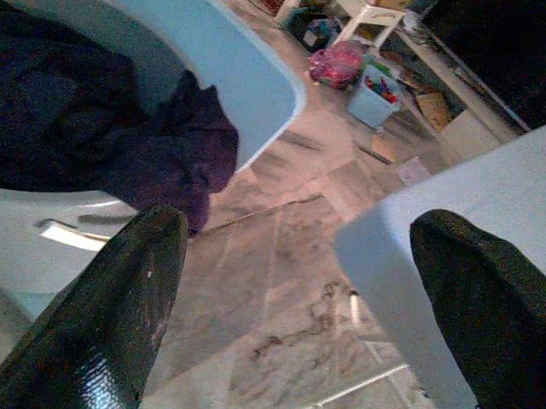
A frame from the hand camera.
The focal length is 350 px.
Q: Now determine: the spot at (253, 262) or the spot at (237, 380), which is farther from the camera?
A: The spot at (253, 262)
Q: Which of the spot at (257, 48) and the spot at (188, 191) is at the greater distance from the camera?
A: The spot at (257, 48)
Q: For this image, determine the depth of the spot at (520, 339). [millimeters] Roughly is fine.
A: 63 millimeters
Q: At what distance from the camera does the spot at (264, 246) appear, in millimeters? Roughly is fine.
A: 1119 millimeters
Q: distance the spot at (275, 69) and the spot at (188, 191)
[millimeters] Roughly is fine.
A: 227 millimeters
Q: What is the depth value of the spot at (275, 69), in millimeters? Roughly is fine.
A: 456 millimeters
